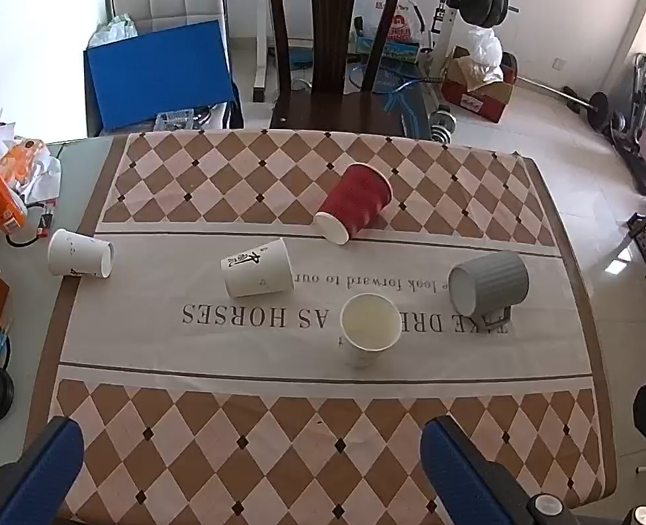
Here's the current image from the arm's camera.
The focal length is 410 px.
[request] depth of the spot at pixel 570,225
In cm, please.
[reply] 181.2 centimetres
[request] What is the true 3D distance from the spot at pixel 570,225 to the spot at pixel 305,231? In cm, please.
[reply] 176.9 centimetres
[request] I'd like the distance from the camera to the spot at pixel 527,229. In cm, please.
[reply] 71.9 centimetres
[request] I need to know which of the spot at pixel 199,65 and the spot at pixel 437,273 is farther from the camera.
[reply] the spot at pixel 199,65
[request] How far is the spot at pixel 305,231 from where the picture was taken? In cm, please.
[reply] 64.7 centimetres
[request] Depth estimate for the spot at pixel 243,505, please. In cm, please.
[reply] 41.8 centimetres
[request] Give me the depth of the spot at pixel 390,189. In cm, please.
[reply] 62.8 centimetres
